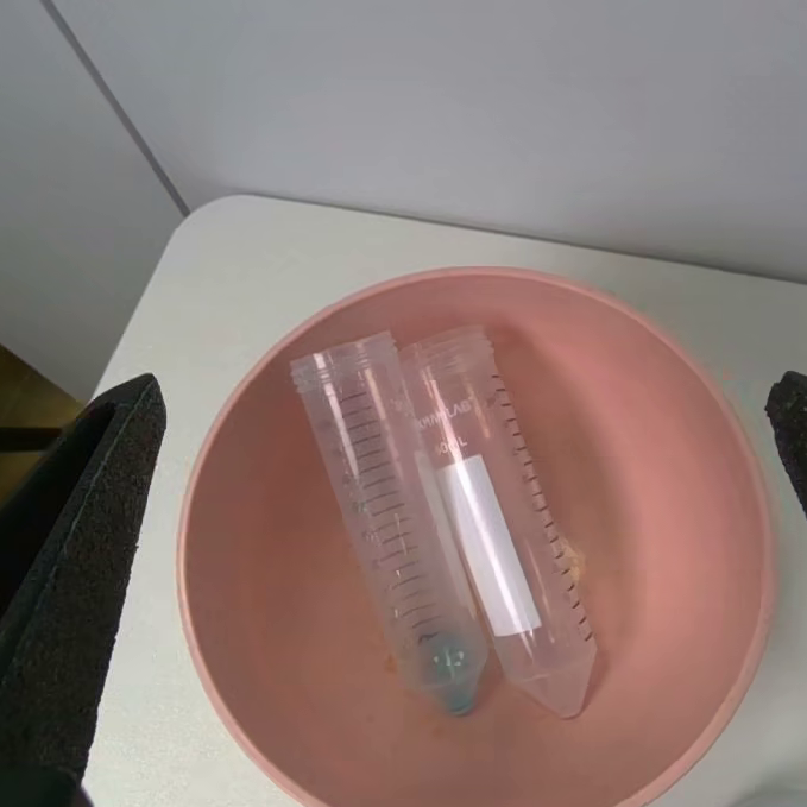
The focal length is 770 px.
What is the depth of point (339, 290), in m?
0.32
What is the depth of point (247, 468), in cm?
22.5
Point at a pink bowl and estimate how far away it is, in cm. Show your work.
Location: (389, 764)
Edge pixels: (179, 552), (770, 546)
Span in pixels = sqrt((770 - 179)^2 + (552 - 546)^2) = 591 px
Physical span ≈ 14.7 cm
Depth = focal length * physical span / span in pixels = 770 * 14.7 / 591 = 19.2 cm
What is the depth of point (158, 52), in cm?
27.6
